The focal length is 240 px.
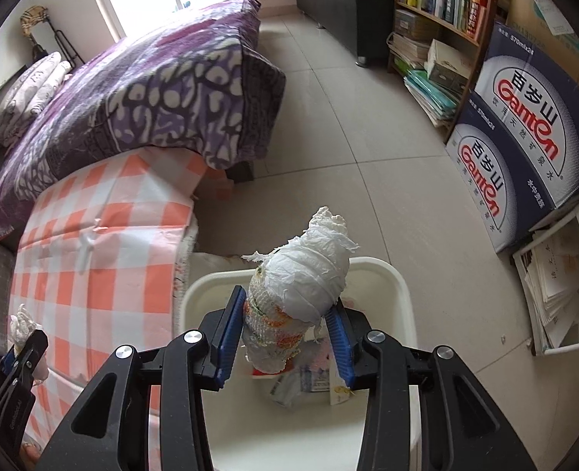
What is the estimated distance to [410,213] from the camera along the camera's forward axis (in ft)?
1.73

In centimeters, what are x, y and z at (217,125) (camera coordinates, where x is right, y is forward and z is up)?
(-12.0, 35.3, 18.5)

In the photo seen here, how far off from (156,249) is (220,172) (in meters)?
0.31

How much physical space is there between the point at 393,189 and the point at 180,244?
0.52m

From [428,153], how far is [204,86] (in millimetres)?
633

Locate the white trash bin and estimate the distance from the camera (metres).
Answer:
[398,283], 0.207 metres

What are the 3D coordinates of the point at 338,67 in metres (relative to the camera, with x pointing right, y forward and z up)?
(0.224, 0.853, 0.754)

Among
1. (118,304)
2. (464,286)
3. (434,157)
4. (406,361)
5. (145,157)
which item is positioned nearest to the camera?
(406,361)

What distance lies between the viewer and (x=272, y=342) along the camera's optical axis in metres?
0.10

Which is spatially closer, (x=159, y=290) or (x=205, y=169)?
(x=159, y=290)

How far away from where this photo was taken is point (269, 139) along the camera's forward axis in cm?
47.5

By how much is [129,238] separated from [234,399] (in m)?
0.27

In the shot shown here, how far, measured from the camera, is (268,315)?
9.9 cm

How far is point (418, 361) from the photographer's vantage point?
6.7cm

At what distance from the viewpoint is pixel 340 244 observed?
10.1 cm

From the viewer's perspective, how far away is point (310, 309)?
3.74 inches

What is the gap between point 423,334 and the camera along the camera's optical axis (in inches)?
16.21

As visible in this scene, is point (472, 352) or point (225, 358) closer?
point (225, 358)
